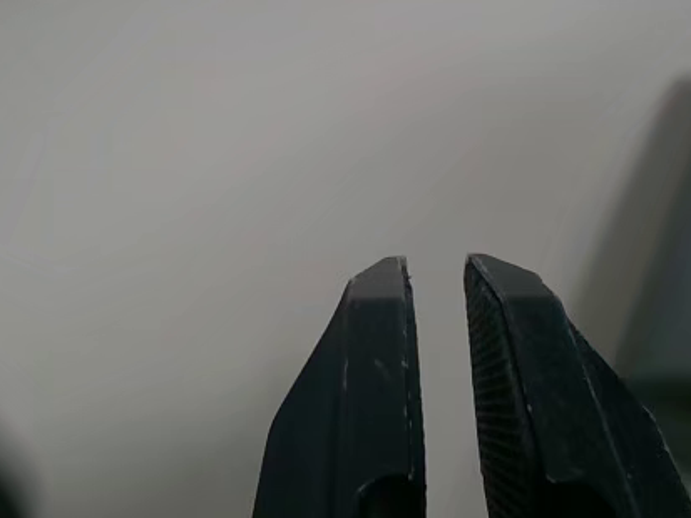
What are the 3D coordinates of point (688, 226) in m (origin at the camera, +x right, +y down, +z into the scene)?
(0.075, -0.007, 0.140)

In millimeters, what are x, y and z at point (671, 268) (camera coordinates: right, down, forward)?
(67, 2, 134)

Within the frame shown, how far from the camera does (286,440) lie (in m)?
0.066

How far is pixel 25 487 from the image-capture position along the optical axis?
0.167 meters

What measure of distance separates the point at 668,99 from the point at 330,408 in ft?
0.633

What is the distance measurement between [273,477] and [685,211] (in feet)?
0.397

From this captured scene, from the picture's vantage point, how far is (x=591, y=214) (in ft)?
0.612

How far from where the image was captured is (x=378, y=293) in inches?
3.20

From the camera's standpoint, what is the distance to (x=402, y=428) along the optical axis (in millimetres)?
63

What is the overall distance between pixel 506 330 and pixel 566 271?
109 mm

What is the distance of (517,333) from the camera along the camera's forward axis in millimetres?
72

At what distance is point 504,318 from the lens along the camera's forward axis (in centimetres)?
7.5

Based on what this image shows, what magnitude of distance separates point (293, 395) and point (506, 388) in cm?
2.2

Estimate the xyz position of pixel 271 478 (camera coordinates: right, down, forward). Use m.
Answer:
(-0.007, 0.020, 0.063)

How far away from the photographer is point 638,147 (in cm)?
20.0

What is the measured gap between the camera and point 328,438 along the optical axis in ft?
0.211
